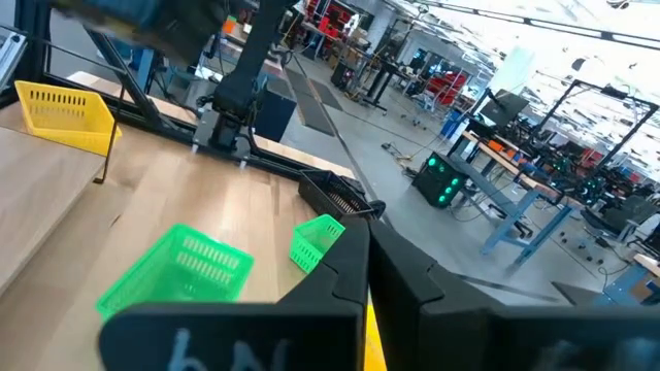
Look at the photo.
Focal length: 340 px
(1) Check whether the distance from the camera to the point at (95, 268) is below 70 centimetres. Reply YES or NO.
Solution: YES
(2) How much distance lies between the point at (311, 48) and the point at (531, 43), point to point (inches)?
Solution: Going straight from the point at (311, 48) to the point at (531, 43) covers 123.6 inches.
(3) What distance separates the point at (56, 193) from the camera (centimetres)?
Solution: The range from the camera to the point at (56, 193) is 39.0 centimetres.
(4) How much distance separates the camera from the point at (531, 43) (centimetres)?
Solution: The point at (531, 43) appears at a camera distance of 443.8 centimetres.
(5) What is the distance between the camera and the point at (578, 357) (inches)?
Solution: The distance from the camera to the point at (578, 357) is 1.3 inches.
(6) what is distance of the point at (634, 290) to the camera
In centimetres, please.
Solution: The estimated depth of the point at (634, 290) from the camera is 266.9 centimetres.
